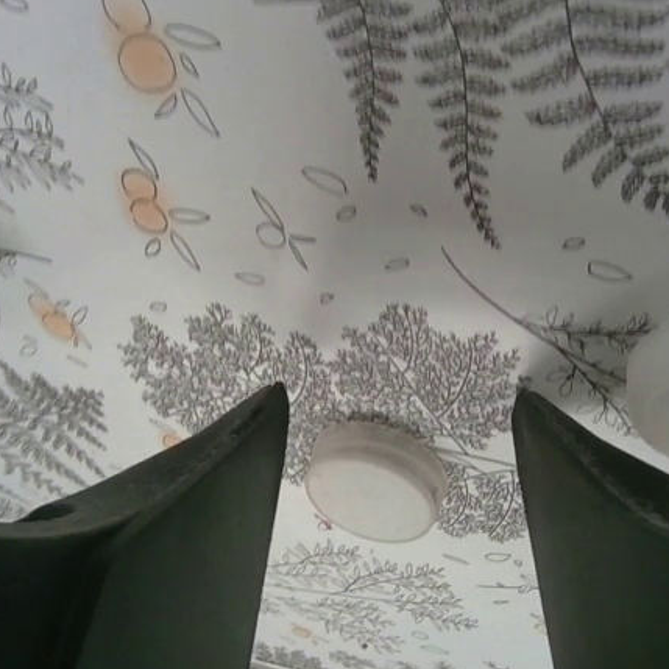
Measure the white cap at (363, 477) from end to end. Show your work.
Physical size ≈ 4.0 cm
Edge pixels: (308, 462), (444, 499)
Size in pixels = √((444 - 308)² + (499 - 462)²) = 141 px
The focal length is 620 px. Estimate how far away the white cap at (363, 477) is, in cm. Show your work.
Depth = focal length · physical size / size in pixels = 620 · 4.0 / 141 = 17.6 cm
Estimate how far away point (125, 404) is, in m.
0.20
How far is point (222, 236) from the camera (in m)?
0.14
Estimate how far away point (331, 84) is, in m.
0.11
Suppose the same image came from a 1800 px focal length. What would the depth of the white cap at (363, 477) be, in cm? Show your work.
Depth = focal length · physical size / size in pixels = 1800 · 4.0 / 141 = 51.1 cm
